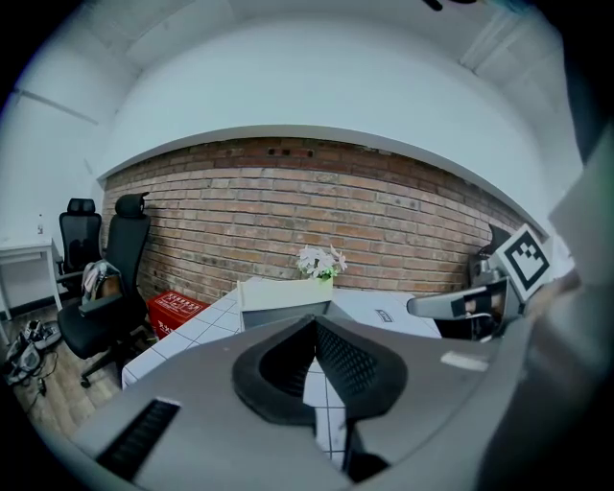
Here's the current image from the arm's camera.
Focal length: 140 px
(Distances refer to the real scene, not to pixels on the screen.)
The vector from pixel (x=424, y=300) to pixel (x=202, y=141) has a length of 1.065 metres.
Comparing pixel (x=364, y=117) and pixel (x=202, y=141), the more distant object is pixel (x=202, y=141).
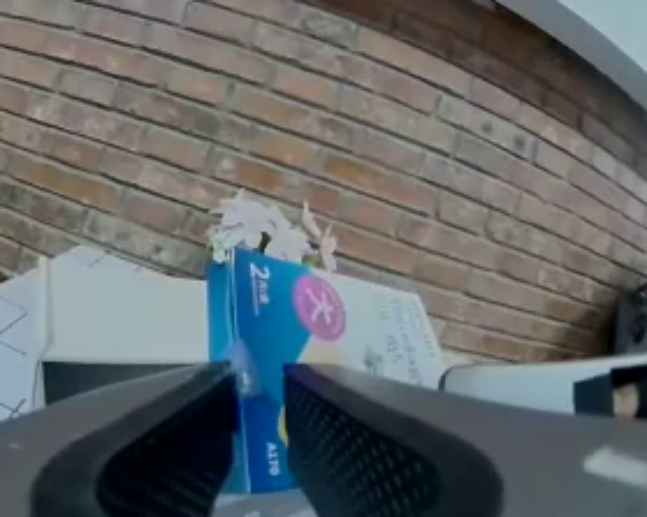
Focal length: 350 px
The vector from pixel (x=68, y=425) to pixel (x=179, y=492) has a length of 0.039 metres.
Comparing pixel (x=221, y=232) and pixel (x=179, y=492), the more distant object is pixel (x=221, y=232).
